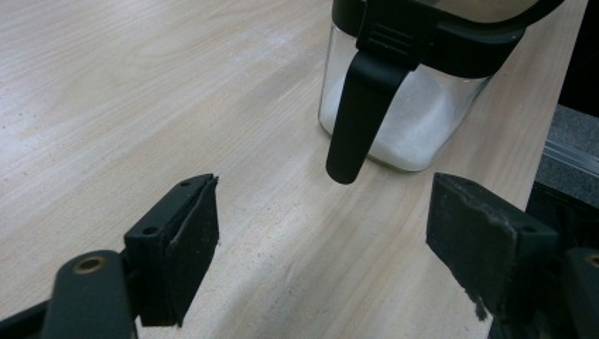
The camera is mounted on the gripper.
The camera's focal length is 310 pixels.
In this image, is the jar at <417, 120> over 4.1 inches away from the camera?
yes

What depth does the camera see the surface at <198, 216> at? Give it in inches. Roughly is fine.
The camera is 3 inches from the surface at <198, 216>.

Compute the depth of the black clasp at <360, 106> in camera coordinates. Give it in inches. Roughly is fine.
The depth is 4 inches.

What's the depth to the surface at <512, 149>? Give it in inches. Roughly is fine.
Somewhere near 8 inches.

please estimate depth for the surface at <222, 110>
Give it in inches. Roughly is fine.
8 inches from the camera.

